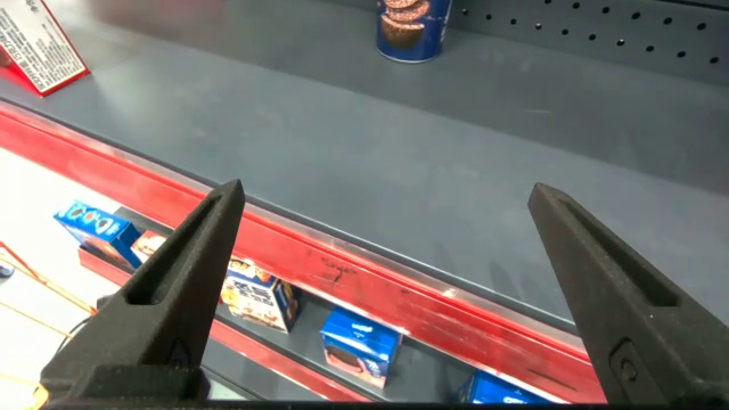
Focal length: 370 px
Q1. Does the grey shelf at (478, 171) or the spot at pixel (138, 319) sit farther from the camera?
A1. the grey shelf at (478, 171)

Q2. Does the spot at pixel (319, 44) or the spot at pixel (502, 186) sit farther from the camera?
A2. the spot at pixel (319, 44)

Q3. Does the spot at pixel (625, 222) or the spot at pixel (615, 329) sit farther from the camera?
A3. the spot at pixel (625, 222)

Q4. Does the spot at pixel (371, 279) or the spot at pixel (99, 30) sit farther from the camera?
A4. the spot at pixel (99, 30)

